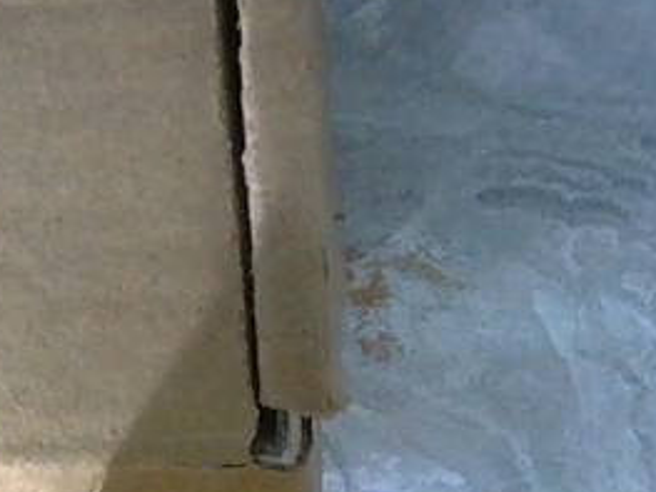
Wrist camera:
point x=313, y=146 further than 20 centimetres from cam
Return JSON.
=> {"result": false}
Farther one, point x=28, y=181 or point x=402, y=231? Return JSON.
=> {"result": "point x=402, y=231"}
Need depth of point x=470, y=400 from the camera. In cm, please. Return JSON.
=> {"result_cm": 12.4}
